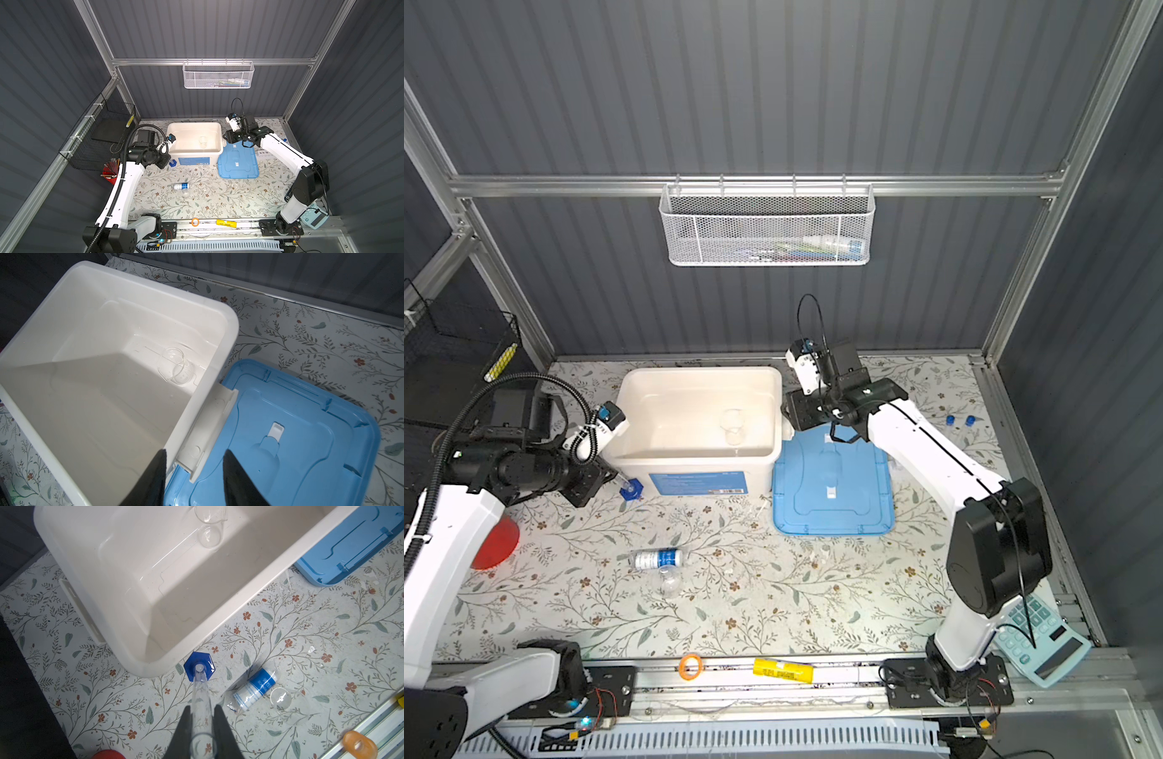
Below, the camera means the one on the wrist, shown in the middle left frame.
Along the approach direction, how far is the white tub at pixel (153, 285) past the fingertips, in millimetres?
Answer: Roughly 160 millimetres ahead of the tips.
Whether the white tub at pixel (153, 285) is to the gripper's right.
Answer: No.
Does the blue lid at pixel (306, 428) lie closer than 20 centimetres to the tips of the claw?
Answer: No.
